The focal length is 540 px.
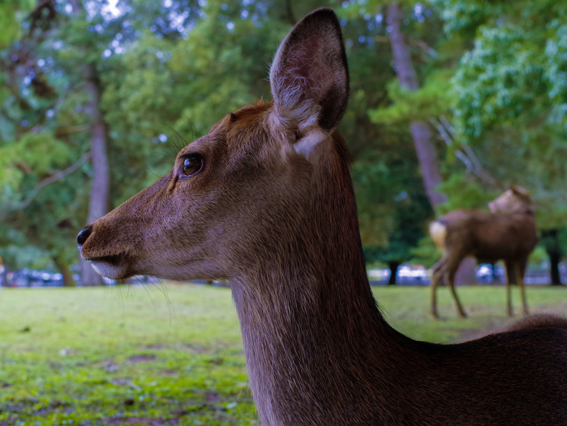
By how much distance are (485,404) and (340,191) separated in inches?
19.4

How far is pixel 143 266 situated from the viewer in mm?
1179

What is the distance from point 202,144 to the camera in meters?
1.19

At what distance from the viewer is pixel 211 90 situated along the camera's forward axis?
9.10 metres

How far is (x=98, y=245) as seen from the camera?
1155 mm

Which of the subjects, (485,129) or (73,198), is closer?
(485,129)

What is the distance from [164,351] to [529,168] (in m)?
9.39

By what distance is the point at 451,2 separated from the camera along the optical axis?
6296 mm

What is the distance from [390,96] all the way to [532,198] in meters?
3.83

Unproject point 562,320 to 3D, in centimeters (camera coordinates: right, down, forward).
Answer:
(74, 28, 145)

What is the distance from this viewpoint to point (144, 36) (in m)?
10.1

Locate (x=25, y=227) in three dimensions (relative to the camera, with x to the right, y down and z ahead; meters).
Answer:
(-6.34, 0.36, 13.21)

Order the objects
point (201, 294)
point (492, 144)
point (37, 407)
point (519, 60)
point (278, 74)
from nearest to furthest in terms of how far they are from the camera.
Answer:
point (278, 74)
point (37, 407)
point (519, 60)
point (201, 294)
point (492, 144)

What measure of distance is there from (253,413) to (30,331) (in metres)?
2.87

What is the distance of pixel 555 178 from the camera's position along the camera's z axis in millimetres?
10589

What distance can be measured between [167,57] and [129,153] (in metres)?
2.79

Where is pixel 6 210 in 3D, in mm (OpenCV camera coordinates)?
(-6504, -66, 12625)

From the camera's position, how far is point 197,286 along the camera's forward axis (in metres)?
8.71

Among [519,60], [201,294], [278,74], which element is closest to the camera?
[278,74]

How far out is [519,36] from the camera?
5551 millimetres

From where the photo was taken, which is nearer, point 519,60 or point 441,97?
point 519,60

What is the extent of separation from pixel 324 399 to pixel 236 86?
791cm

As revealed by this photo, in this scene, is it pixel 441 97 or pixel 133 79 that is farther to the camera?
pixel 133 79
